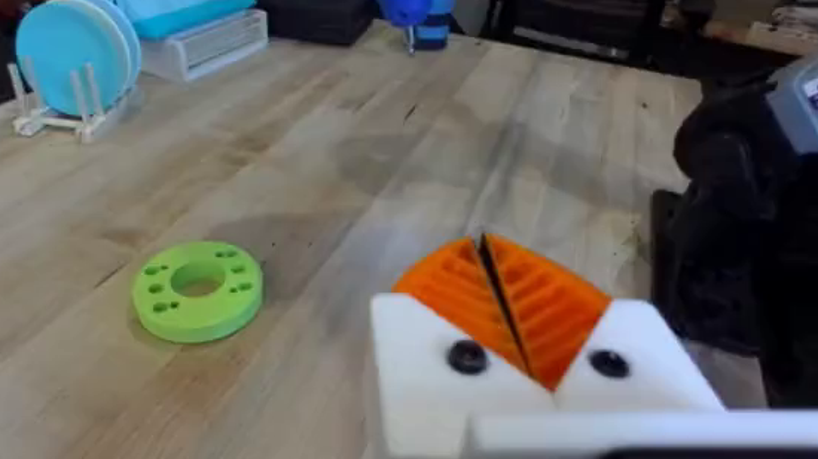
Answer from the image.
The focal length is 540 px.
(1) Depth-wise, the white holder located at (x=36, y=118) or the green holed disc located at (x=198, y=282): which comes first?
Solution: green holed disc
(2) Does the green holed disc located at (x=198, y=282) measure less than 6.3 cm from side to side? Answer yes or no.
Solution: no
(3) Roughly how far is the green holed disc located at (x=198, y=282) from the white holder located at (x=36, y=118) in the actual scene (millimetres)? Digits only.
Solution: 329
